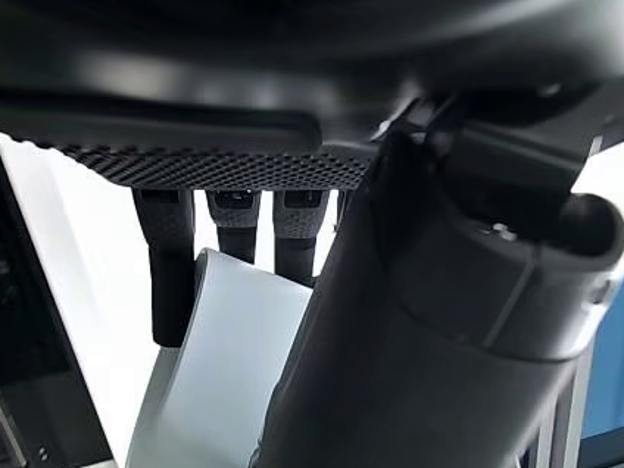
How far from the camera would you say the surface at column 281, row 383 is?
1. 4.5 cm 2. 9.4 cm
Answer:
2
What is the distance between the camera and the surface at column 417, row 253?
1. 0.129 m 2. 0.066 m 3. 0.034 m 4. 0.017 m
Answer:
2
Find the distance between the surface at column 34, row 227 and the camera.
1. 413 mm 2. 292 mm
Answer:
1
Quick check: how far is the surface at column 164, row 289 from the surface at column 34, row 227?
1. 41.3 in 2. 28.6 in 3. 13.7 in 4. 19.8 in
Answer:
3
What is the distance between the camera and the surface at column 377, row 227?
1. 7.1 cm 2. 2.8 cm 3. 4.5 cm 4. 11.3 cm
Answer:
1
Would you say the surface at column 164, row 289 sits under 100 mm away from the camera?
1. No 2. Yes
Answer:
1
